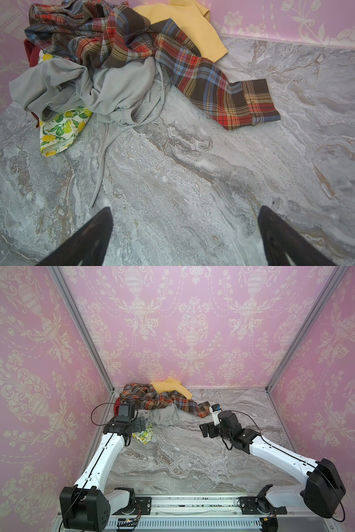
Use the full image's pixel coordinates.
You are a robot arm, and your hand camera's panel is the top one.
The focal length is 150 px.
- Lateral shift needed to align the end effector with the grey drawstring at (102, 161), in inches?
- left: 6.6 inches
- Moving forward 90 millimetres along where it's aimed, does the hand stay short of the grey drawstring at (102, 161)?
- yes
